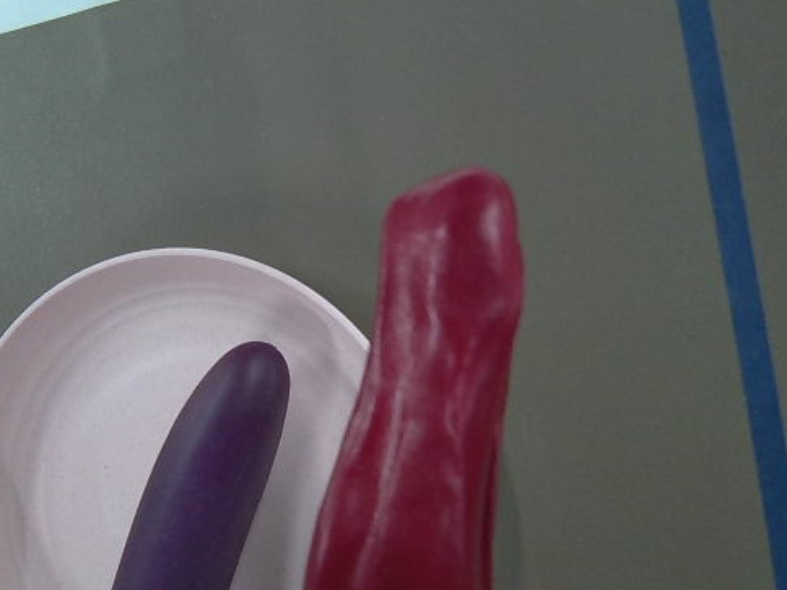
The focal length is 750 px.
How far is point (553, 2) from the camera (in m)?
0.279
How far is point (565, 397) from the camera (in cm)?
27.5
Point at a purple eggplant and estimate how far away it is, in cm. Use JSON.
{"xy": [210, 473], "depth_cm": 26.8}
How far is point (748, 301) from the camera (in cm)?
26.0
